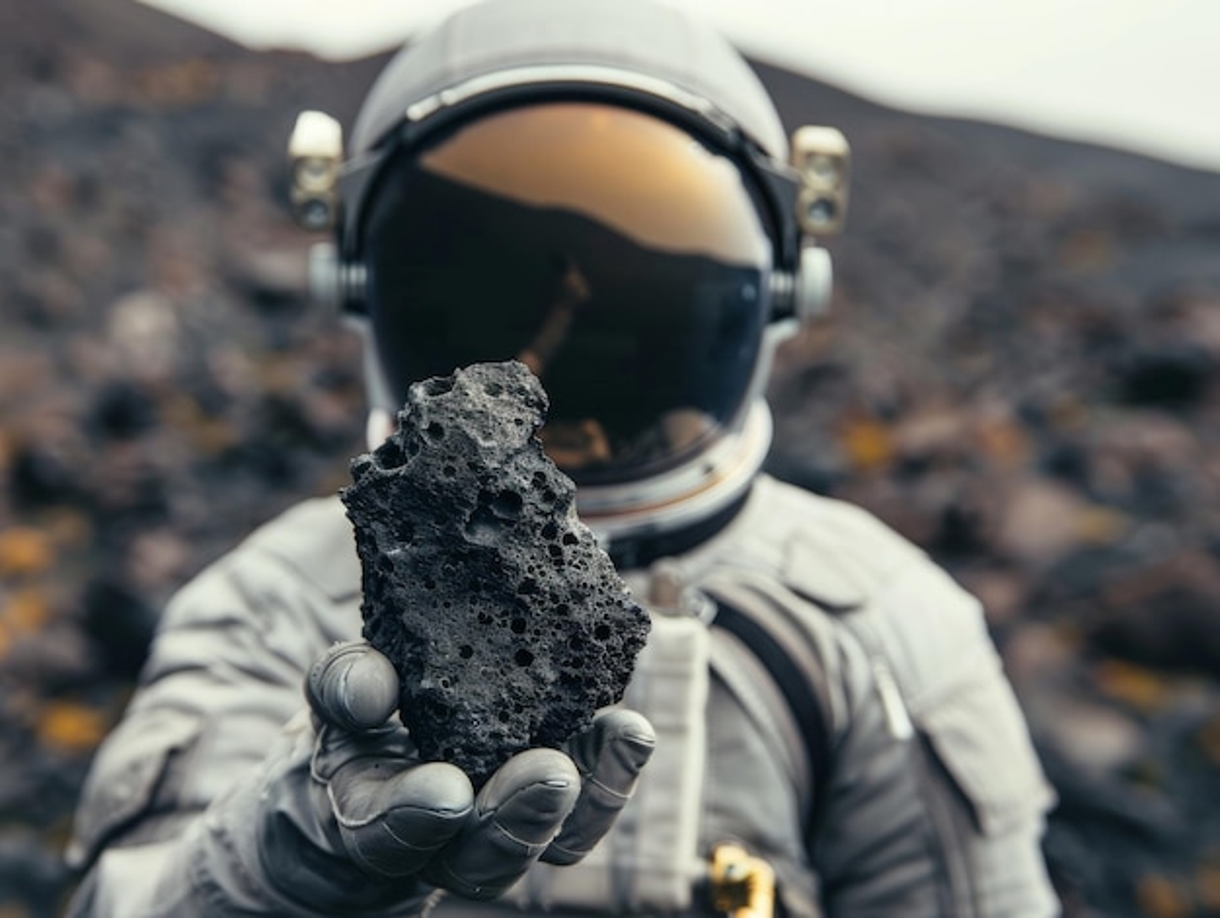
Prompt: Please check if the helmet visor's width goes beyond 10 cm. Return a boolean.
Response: True

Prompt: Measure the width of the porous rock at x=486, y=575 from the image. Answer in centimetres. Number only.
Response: 10.3

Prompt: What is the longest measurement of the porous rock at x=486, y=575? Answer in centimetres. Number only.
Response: 16.2

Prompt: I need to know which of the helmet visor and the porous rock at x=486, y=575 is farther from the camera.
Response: helmet visor

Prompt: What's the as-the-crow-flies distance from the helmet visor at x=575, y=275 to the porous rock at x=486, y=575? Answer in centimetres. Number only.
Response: 33.3

